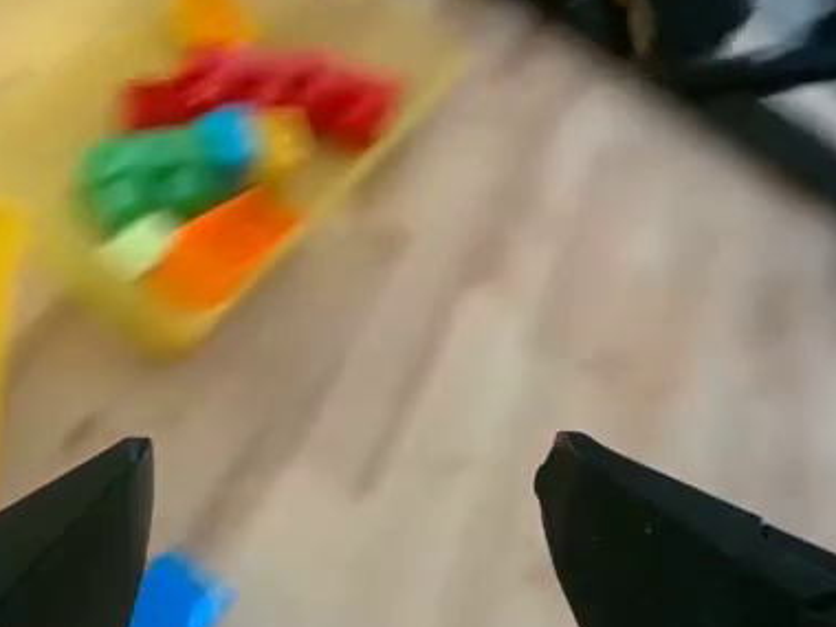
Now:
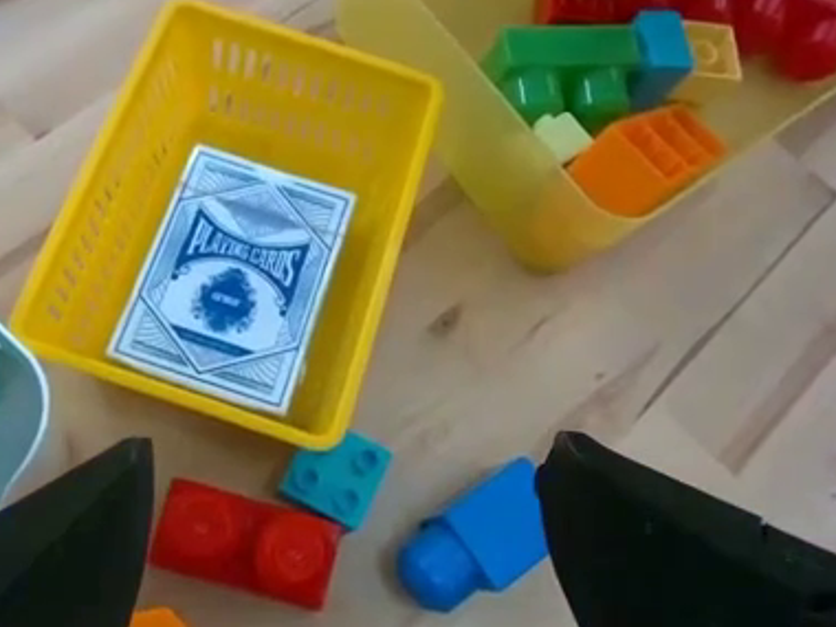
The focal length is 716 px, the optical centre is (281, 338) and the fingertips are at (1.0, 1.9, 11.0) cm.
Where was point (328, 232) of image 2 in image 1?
out of view
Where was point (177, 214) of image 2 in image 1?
out of view
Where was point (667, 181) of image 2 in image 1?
[235, 268]
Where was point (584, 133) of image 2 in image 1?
[172, 231]
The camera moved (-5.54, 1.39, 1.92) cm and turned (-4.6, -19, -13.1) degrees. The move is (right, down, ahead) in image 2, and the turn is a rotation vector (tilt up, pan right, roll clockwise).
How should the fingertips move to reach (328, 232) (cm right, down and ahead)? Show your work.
Same point in image 1: out of view, so can't triangulate
Depth by eye ~ 26.6 cm
Right of the camera = (x - centre x) * depth / focal length = (328 - 281) * 26.6 / 716 = 1.7 cm
Down from the camera = (y - centre y) * depth / focal length = (232 - 338) * 26.6 / 716 = -3.9 cm
Offset = (right, down, depth) - fingertips = (1.7, -3.9, 26.6) - (1.0, 1.9, 11.0) = (0.7, -5.8, 15.6) cm
If I closed now, would that point be between the fingertips? no
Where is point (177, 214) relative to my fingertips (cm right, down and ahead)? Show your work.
Same point in image 1: out of view, so can't triangulate
Depth by eye ~ 26.3 cm
Right of the camera = (x - centre x) * depth / focal length = (177 - 281) * 26.3 / 716 = -3.8 cm
Down from the camera = (y - centre y) * depth / focal length = (214 - 338) * 26.3 / 716 = -4.6 cm
Offset = (right, down, depth) - fingertips = (-3.8, -4.6, 26.3) - (1.0, 1.9, 11.0) = (-4.8, -6.5, 15.3) cm
If I closed now, would that point be between the fingertips? no
